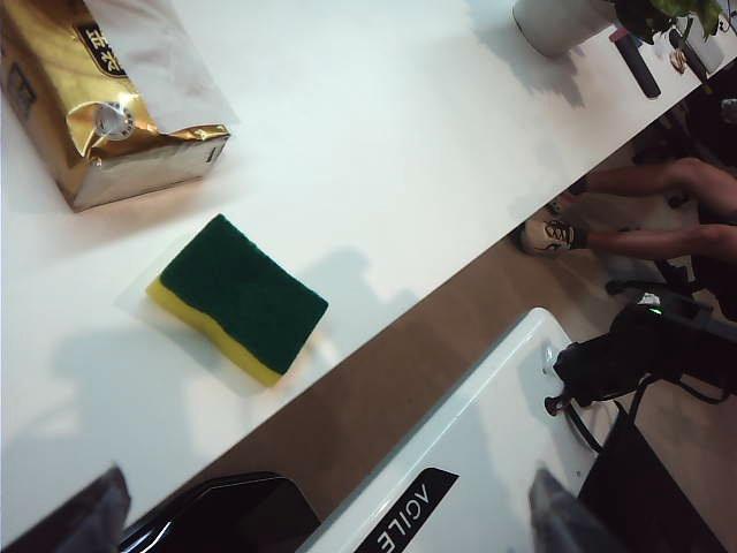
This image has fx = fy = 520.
1. Am I to the right of the tissue pack @ (103, 110), meaning I should slide left? (Y/N)
Y
2. Checking: how far is the sponge @ (241, 294) from my camera right now in centimetres?
35.0
3. how far do I still have to push forward to be even with the tissue pack @ (103, 110)
Answer in centimetres.
24.7
4. Relative to the gripper, how far over to the left or right is the sponge @ (241, 294) in centimetres?
8.5 to the left
5. In the tool frame, what's the up/down move from the current aim to the tissue pack @ (103, 110) in centimetres?
1.7 up
